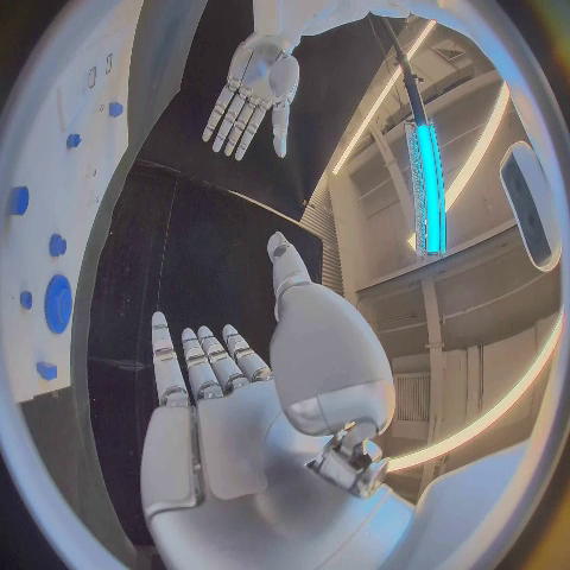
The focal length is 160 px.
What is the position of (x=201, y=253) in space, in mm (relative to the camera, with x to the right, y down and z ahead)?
(-409, -130, 775)

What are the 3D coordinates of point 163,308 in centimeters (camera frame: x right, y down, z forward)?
(-56.2, 9.2, 65.3)

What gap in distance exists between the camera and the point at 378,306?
214.9 centimetres

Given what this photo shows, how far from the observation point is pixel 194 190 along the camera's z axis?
76.2cm

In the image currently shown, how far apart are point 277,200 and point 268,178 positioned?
0.135 metres

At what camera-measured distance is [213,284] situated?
774 millimetres

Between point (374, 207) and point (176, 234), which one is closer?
point (176, 234)

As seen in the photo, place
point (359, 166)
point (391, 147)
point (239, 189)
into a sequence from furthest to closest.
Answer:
1. point (359, 166)
2. point (391, 147)
3. point (239, 189)

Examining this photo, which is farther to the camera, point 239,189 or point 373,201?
point 373,201

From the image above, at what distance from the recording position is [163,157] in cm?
61.7

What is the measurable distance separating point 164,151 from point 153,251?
43.9 cm

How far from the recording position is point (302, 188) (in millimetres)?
1179

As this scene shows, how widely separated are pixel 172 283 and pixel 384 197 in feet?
9.744

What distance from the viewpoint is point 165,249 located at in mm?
674

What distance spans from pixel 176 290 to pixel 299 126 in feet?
3.752

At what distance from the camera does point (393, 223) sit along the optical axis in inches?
83.06

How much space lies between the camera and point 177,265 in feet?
2.331
